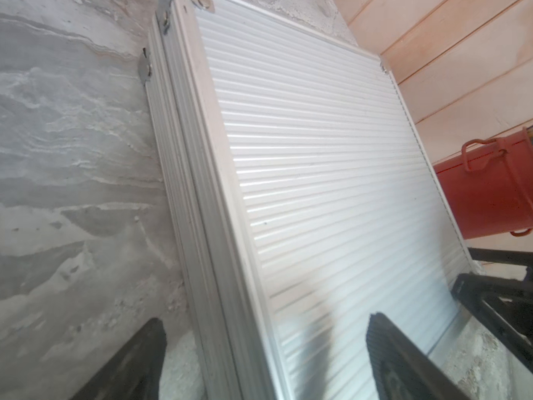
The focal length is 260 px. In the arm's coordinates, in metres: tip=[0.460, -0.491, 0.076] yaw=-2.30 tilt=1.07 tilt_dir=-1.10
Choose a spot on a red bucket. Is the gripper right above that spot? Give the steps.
Red bucket: at (496, 184)
Spot straight below the gripper: (267, 327)
Gap right in the image ≈ 0.248 m
Gap up in the image ≈ 0.116 m
Image right, in the arm's axes = (cos(yaw), sin(yaw)) = (cos(-2.30), sin(-2.30)) = (-0.666, -0.746)
Image up, in the arm's axes = (-sin(yaw), cos(yaw)) = (0.746, -0.666)
Move = gap right × image right + gap up × image up = 0.248 × (-0.666, -0.746) + 0.116 × (0.746, -0.666) = (-0.079, -0.262) m
New position = tip + move = (0.460, -0.491) + (-0.079, -0.262) = (0.381, -0.753) m
Length of the move = √((-0.079)² + (-0.262)²) = 0.274 m
Lined up (within 0.02 m)? 0.274 ≥ 0.02, so no
